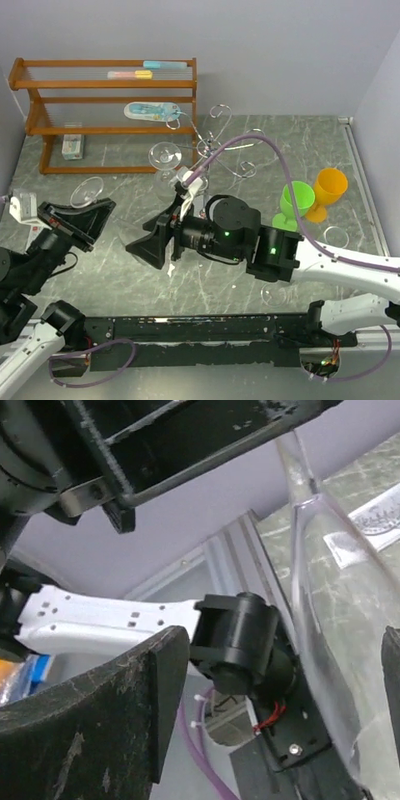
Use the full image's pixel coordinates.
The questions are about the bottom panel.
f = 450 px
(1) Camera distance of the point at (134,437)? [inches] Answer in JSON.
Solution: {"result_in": 6.7}
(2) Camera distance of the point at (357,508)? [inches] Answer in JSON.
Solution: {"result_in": 23.0}
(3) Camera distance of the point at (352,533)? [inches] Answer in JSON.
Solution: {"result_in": 5.9}
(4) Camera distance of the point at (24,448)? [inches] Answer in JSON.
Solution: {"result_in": 8.4}
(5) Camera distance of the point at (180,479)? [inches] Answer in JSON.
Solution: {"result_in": 6.7}
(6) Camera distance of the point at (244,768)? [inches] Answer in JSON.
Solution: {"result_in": 19.5}
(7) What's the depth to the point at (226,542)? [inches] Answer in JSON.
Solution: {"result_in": 27.8}
